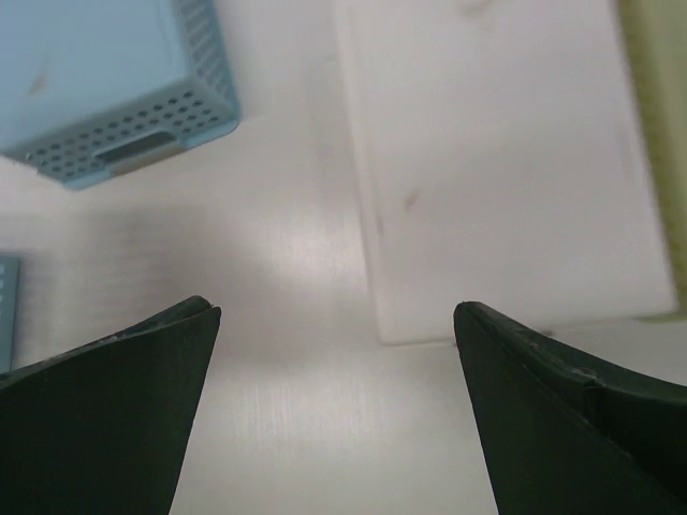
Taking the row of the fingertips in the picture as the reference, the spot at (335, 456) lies below it.
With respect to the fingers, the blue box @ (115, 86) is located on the left.
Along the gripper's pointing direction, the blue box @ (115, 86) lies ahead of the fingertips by 24 centimetres.
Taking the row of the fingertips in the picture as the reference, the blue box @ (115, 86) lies above it.
